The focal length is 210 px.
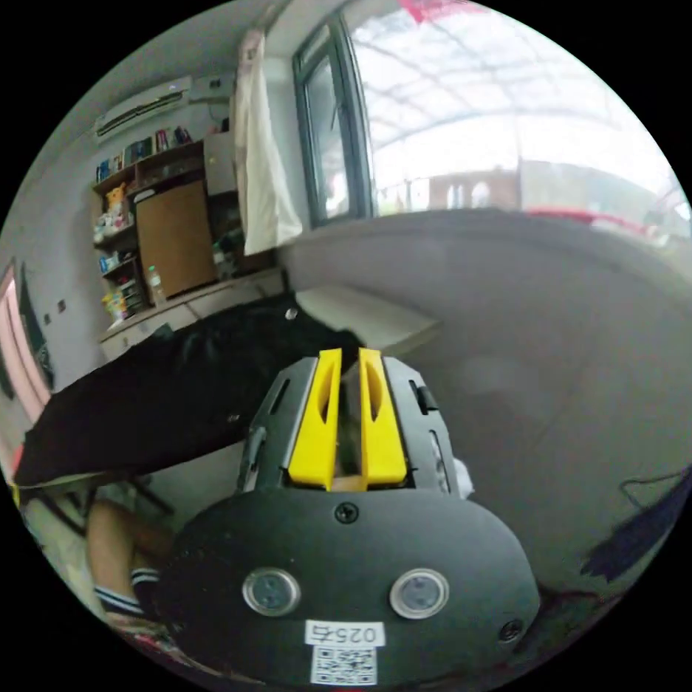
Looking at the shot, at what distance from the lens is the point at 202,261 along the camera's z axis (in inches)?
46.35

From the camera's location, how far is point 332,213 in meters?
1.286

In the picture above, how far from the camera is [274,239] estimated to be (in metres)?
1.074

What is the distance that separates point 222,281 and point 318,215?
84.1cm

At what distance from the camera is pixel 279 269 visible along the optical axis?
1300 millimetres

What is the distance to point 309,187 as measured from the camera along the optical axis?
129.6 centimetres

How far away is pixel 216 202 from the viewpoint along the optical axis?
1.234 meters

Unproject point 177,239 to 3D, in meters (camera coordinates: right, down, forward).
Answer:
(-1.154, -0.731, 1.045)

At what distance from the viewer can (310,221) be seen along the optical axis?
1459 mm

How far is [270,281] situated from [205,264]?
50.1 cm

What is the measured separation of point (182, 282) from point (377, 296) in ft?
4.484

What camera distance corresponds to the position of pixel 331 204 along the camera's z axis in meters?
1.245

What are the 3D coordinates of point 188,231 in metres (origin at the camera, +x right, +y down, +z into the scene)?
(-1.083, -0.790, 1.069)

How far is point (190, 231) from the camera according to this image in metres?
1.077

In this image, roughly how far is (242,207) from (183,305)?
680 millimetres

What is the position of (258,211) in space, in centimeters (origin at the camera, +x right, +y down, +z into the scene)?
(-49.7, -75.6, 97.6)
